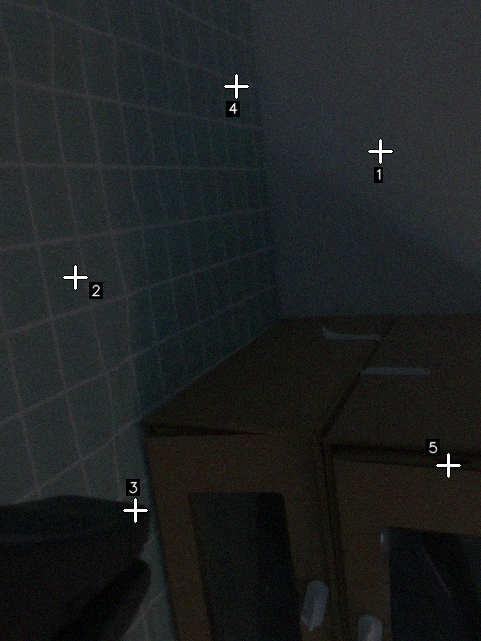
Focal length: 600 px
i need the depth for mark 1 ~657 millimetres
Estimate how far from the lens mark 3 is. ~112 millimetres
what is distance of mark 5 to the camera ~362 millimetres
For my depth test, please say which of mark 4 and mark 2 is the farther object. mark 4
